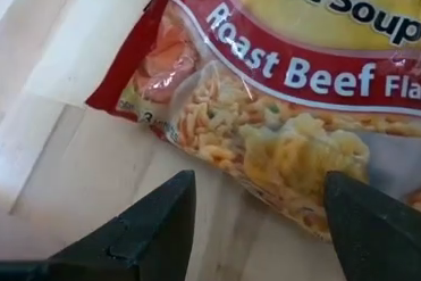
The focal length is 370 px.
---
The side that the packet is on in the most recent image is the right.
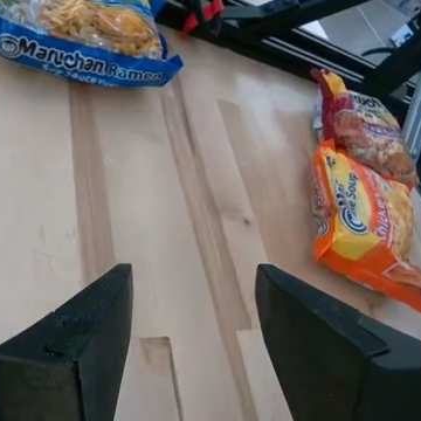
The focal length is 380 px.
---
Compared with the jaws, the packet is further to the left in the image.
